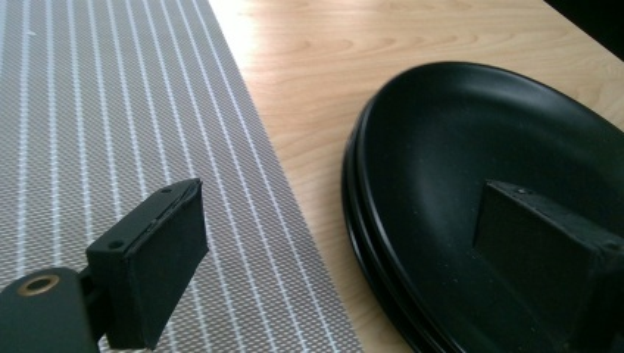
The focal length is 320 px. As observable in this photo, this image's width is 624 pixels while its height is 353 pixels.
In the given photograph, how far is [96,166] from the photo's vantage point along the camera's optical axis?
0.547 feet

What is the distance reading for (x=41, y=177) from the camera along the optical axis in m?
0.157

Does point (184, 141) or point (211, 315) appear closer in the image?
point (211, 315)

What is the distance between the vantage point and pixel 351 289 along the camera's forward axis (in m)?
0.163

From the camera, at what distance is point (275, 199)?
0.181m

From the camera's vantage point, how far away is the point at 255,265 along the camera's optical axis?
0.158 meters

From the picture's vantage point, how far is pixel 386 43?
30.3cm

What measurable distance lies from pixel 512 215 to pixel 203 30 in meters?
0.251

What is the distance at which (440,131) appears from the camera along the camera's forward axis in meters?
0.202

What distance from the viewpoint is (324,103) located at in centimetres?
23.6

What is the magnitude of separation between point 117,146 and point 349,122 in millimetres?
148

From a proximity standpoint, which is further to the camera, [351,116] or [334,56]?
[334,56]

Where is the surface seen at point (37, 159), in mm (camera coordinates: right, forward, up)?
(-140, 162, 9)

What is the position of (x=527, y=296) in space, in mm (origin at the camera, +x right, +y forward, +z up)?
(51, 75, -28)

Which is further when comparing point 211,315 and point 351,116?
point 351,116

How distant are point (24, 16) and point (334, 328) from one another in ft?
0.913

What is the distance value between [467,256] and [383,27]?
24.7 centimetres

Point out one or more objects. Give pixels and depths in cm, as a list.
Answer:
- striped mat (111,133): 18.1 cm
